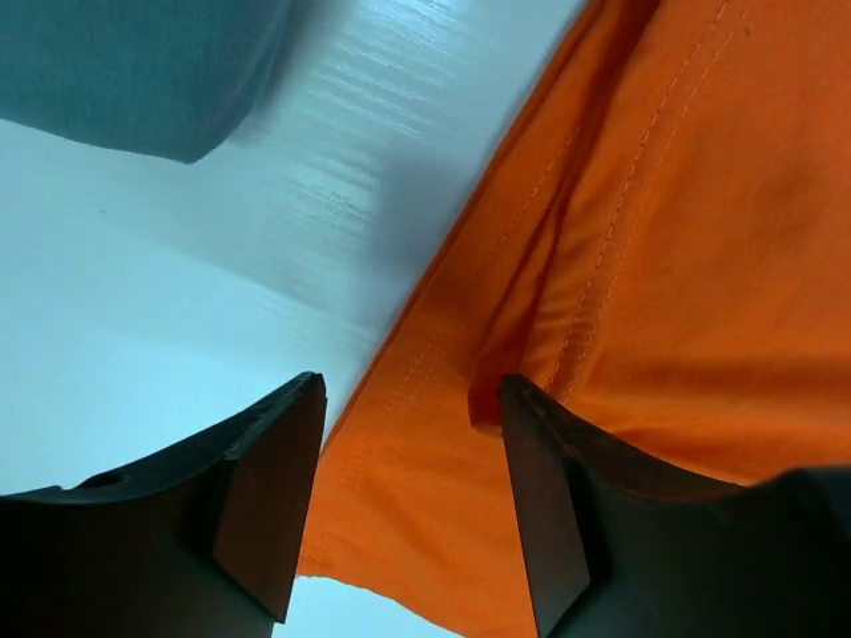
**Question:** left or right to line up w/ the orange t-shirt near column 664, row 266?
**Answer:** right

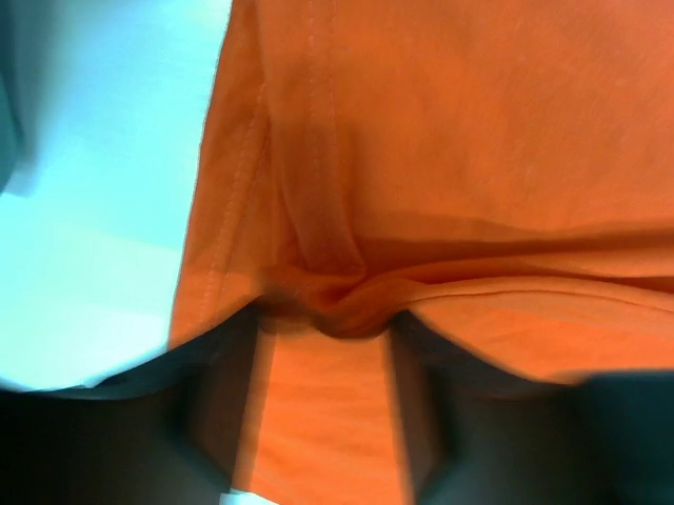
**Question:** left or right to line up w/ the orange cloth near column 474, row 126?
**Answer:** right

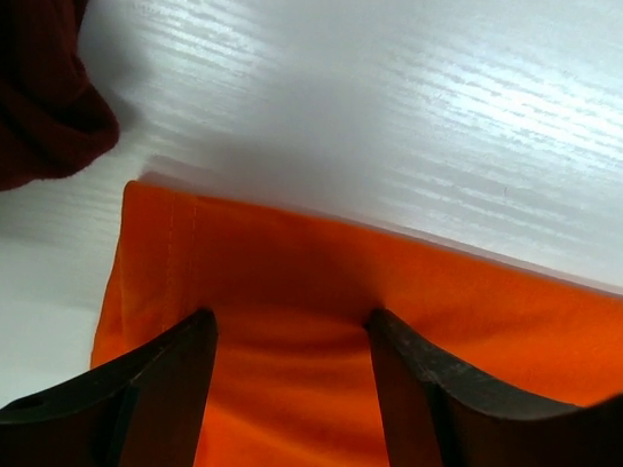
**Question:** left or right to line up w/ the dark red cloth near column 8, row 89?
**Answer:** left

